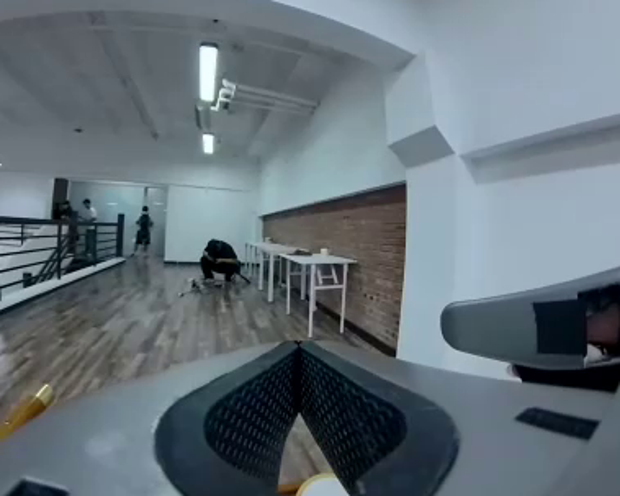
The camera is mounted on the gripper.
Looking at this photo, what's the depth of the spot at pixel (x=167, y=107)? 3.867m
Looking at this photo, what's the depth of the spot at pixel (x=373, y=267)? 2.287m
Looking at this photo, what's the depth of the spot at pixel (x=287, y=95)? 2.839m
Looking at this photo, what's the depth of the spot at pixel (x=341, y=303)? 2.813m
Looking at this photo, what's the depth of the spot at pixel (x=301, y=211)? 3.982m
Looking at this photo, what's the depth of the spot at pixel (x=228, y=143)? 5.427m
